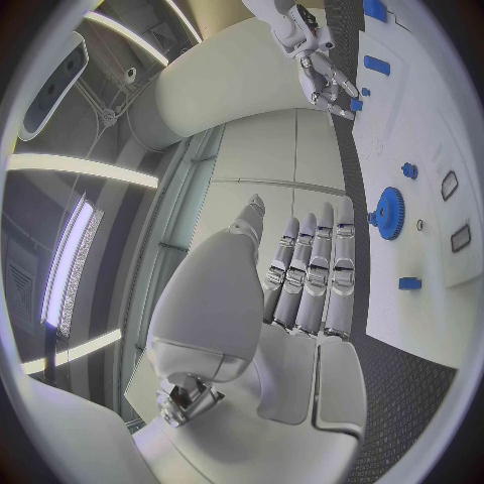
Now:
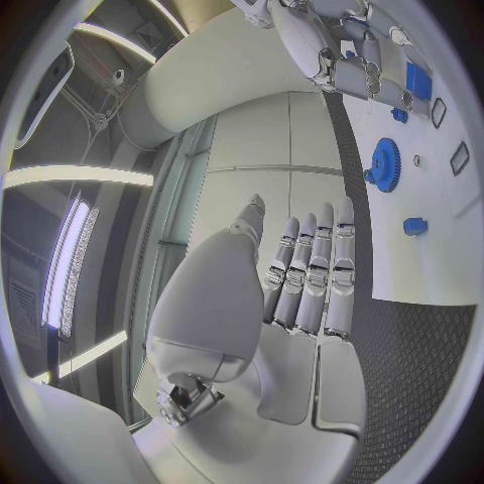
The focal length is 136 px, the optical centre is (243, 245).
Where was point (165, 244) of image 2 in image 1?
[166, 246]
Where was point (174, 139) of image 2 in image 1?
[181, 143]
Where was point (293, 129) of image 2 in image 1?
[299, 146]
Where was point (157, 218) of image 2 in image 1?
[159, 220]
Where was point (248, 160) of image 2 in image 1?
[253, 173]
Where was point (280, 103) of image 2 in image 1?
[288, 119]
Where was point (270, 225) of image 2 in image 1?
[271, 240]
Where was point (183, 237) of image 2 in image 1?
[183, 241]
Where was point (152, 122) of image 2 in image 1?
[161, 124]
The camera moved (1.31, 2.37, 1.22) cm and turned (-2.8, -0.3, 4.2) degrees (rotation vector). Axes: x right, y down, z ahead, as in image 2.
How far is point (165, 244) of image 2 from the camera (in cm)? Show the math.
Same point in image 1: (166, 246)
Lens distortion: too large to triangulate
Estimated depth ≈ 193.5 cm
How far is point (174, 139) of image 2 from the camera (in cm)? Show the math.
Same point in image 1: (181, 143)
Lens distortion: too large to triangulate
Estimated depth ≈ 171.2 cm
